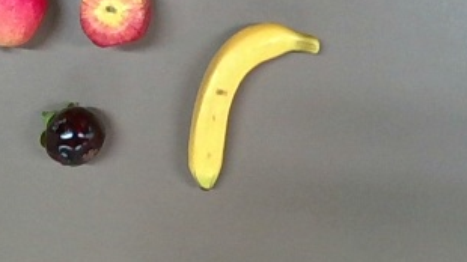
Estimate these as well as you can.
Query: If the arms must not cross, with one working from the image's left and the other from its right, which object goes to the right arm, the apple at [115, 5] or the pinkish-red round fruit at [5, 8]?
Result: the apple
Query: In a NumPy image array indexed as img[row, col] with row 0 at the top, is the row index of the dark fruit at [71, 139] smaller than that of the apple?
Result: no
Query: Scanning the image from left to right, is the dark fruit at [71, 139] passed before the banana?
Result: yes
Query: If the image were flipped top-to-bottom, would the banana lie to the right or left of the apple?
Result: right
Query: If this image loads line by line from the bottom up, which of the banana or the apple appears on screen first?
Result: the banana
